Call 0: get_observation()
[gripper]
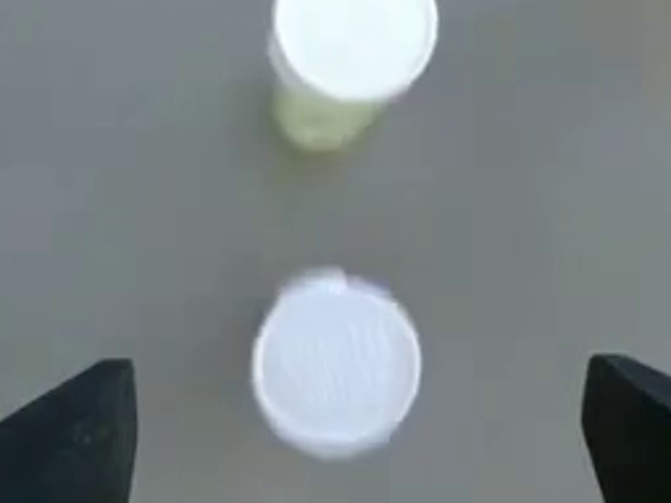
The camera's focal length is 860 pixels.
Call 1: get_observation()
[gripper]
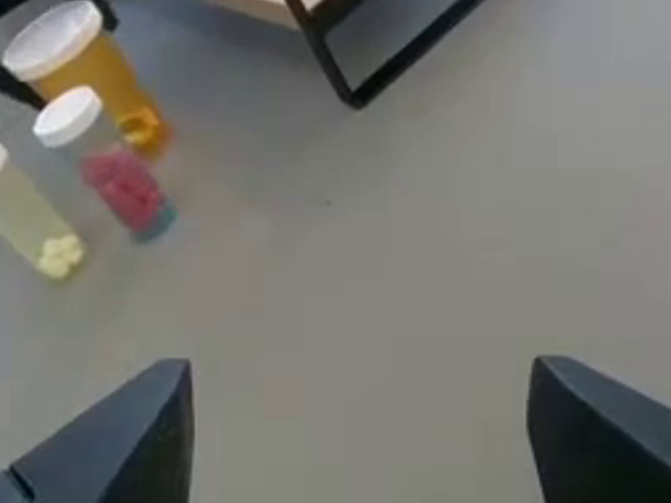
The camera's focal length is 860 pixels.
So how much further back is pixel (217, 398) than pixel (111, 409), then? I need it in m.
Approximately 0.159 meters
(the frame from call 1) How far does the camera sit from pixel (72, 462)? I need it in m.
Approximately 0.078 meters
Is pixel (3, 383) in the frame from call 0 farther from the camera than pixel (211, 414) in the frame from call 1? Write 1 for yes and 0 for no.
0
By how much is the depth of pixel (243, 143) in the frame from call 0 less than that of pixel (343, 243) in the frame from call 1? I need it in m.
0.098 meters
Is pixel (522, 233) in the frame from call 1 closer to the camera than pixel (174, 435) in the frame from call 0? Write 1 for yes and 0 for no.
0
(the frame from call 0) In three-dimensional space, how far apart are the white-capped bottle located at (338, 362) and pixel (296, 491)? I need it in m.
Approximately 0.061 meters
